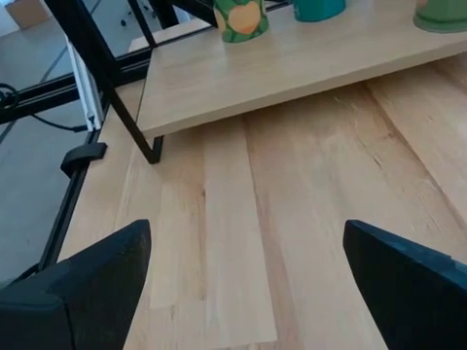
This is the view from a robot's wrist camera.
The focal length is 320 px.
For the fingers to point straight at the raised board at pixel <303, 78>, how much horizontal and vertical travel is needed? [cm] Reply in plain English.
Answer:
Lining up the fingers on the raised board at pixel <303, 78> means moving them 6.7 centimeters to the right and 3.8 centimeters up.
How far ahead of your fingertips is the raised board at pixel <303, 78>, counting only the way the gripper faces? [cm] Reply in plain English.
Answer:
Along the tool axis, the raised board at pixel <303, 78> sits beyond the tool tip by 22.5 centimeters.
